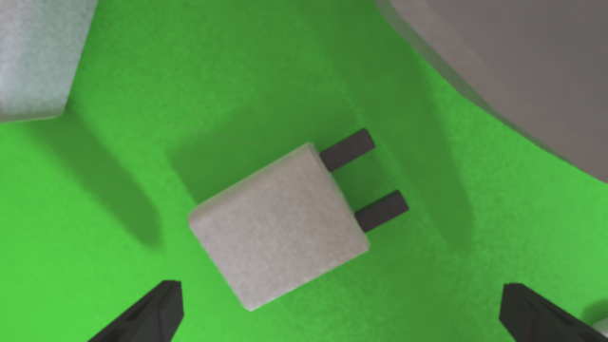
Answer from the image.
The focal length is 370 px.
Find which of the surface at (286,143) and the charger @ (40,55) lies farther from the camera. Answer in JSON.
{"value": "surface at (286,143)"}

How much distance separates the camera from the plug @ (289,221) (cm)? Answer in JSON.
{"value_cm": 10.9}

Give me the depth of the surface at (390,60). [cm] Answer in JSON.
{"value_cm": 11.3}

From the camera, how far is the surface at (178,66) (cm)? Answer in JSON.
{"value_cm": 11.4}

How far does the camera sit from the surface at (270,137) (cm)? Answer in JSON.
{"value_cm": 11.8}

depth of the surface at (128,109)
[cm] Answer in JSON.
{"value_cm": 11.7}

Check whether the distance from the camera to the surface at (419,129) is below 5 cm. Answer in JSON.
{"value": false}

